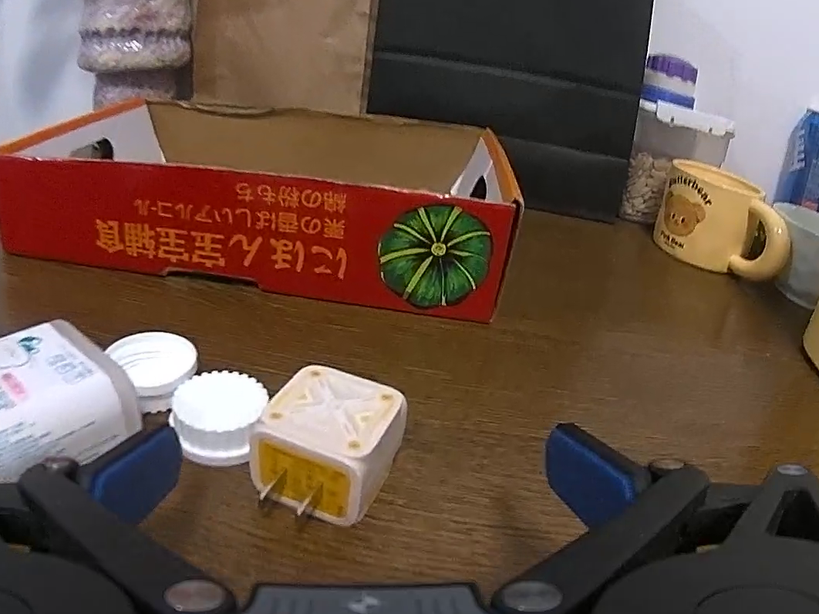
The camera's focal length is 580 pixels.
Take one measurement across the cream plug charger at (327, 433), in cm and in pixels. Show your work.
True span ≈ 5.1 cm
Edge pixels: (302, 515), (347, 373)
Apparent span = √((347 - 302)² + (515 - 373)²) = 149 px
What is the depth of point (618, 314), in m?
0.344
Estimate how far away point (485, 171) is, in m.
0.410
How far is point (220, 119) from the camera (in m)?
0.509
